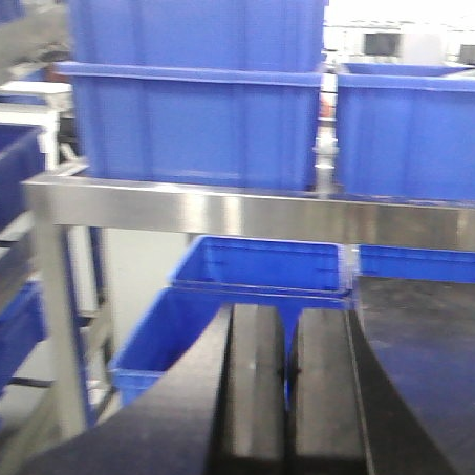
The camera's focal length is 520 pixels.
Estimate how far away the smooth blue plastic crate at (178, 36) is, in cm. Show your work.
True span ≈ 34.7 cm
Opposite edges: (73, 36), (322, 36)
Span in the image = 322 - 73 = 249 px
Depth = focal length * true span / span in the image = 520 * 34.7 / 249 = 72.5 cm
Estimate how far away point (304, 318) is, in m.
0.113
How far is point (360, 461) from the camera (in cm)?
7.4
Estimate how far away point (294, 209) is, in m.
0.676
